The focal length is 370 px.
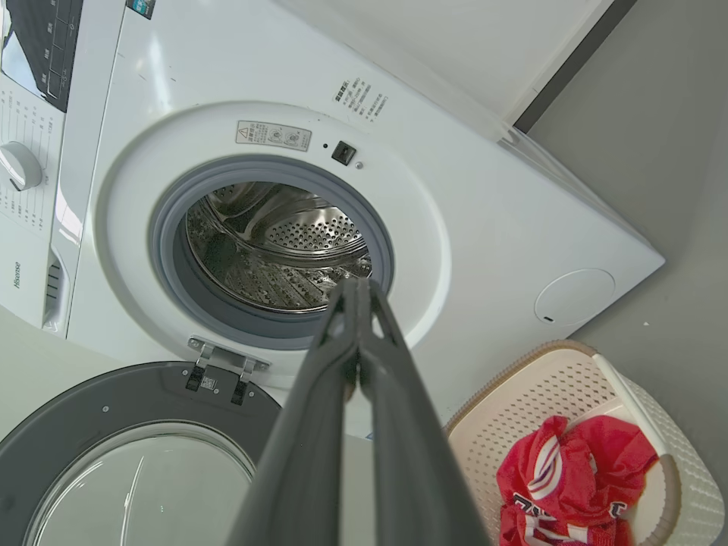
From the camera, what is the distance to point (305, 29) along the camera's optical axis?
34.2cm

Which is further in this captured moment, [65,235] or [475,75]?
[475,75]

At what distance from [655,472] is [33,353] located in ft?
5.292

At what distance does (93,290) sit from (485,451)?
0.650m

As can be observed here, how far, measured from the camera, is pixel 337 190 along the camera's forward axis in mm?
465

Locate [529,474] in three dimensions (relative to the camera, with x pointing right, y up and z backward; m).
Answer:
(0.222, -0.271, -0.513)

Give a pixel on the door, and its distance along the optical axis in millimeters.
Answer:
(98, 447), 493 millimeters

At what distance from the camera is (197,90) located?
14.70 inches

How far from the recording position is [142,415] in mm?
532

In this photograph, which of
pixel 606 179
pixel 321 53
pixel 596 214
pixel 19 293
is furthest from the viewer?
pixel 606 179

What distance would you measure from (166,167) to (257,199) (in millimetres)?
445

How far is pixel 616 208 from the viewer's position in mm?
666

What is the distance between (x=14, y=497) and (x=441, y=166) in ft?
2.147

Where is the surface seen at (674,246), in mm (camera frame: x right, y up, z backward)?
(452, 38, -554)

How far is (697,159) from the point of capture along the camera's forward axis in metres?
0.575

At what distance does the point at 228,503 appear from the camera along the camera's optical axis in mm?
534

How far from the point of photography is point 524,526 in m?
0.481

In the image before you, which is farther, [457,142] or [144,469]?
[144,469]
